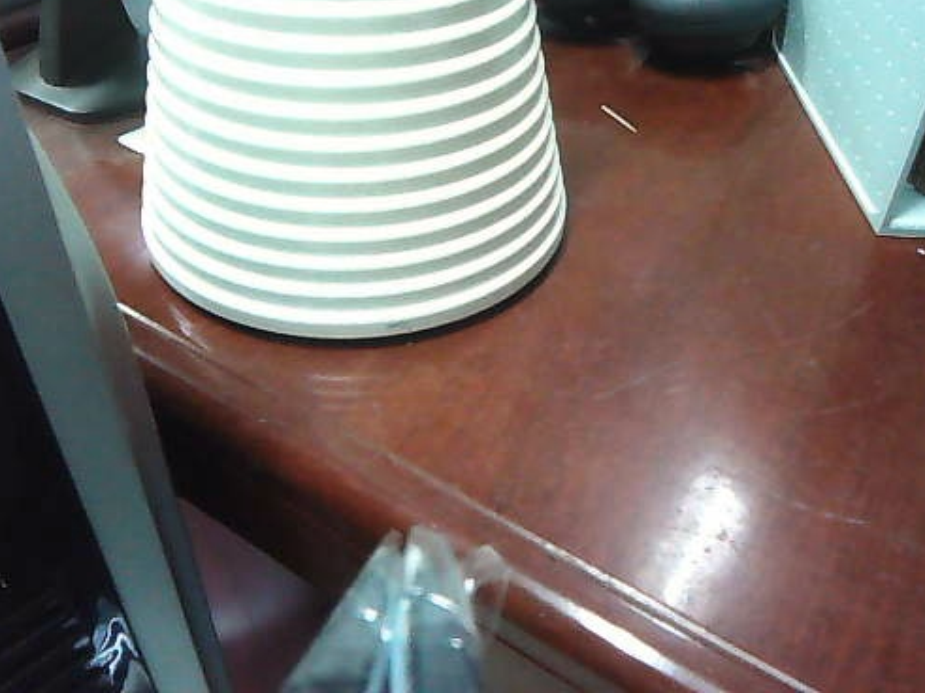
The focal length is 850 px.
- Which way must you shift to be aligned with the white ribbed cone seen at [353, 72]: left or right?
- Left, judging by the image.
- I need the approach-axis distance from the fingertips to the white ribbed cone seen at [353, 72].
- 20.7 cm from the fingertips.
